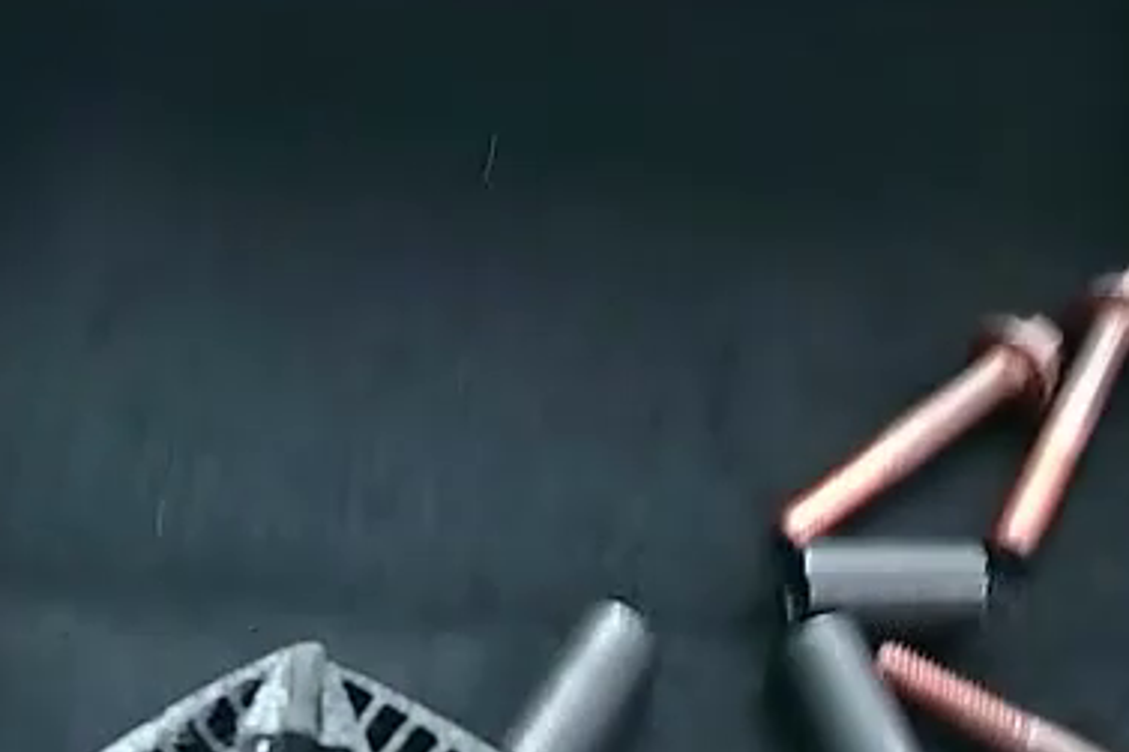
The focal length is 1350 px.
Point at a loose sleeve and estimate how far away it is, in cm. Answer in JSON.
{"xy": [579, 684], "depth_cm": 22.4}
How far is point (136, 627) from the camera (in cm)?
24.7
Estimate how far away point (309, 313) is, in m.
0.294
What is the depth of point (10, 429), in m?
0.274
